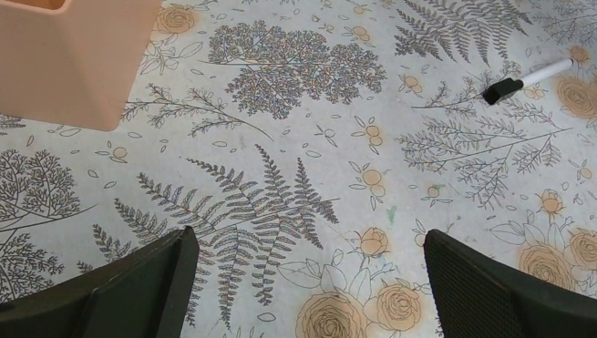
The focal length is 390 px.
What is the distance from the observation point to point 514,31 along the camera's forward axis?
1.155ft

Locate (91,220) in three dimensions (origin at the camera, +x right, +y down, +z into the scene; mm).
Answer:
(-112, 28, 215)

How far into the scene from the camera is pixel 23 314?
68 millimetres

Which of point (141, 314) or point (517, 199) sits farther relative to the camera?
point (517, 199)

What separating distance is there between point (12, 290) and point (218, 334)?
103mm

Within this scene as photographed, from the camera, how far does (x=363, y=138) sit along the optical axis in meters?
0.270

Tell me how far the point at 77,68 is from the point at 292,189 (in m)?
0.129

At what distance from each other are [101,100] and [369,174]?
16.4 cm

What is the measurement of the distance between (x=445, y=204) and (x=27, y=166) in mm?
252

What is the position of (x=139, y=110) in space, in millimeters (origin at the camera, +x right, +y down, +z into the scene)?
(-100, -37, 253)

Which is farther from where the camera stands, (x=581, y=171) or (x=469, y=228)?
(x=581, y=171)

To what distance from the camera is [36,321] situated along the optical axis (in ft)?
0.213

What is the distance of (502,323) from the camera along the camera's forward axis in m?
0.083

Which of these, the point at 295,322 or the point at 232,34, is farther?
the point at 232,34

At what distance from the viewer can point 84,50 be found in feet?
0.623

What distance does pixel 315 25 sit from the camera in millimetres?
313

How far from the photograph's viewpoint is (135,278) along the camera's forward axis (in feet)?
0.324

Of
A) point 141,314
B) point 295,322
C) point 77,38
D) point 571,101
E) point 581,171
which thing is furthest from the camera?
point 571,101

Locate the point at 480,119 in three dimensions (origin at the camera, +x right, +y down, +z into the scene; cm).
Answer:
(14.0, -3.8, 29.5)

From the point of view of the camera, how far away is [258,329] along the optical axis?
0.662 ft

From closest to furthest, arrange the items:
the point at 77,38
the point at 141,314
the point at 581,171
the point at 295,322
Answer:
the point at 141,314 → the point at 77,38 → the point at 295,322 → the point at 581,171

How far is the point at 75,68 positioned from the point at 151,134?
61mm

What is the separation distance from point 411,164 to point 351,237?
0.071 meters
